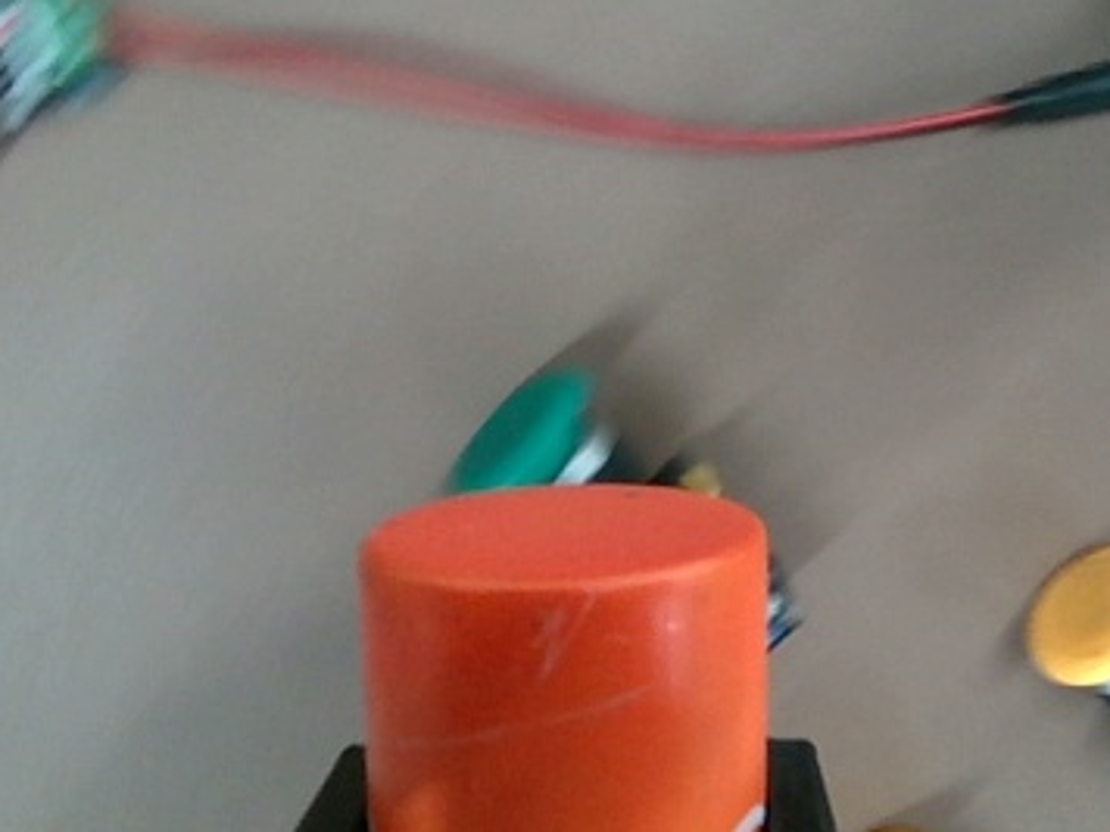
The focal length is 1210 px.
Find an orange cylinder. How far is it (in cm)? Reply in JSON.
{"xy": [565, 634], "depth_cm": 11.7}
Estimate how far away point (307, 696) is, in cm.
29.4
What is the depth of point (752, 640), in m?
0.129
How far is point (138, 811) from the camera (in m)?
0.298
